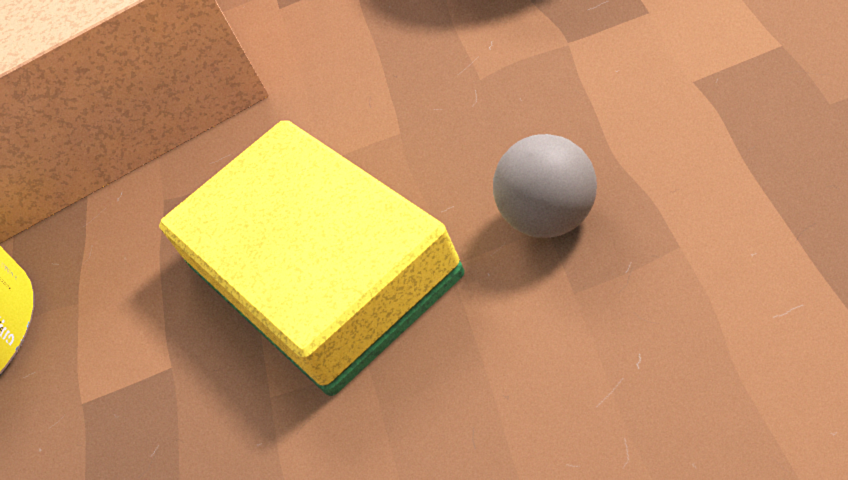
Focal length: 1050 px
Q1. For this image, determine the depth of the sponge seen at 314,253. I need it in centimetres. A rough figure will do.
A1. 36 centimetres.

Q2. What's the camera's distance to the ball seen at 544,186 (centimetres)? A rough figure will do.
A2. 35 centimetres.

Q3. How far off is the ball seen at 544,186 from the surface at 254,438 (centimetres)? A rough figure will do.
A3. 13 centimetres.

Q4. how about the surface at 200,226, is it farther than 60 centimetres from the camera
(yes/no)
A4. No.

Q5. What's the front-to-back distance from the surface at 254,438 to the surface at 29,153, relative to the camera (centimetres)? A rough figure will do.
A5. 9 centimetres.

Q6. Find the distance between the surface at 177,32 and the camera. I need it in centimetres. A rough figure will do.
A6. 44 centimetres.

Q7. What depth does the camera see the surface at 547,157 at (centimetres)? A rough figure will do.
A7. 35 centimetres.

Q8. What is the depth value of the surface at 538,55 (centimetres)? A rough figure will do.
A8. 44 centimetres.

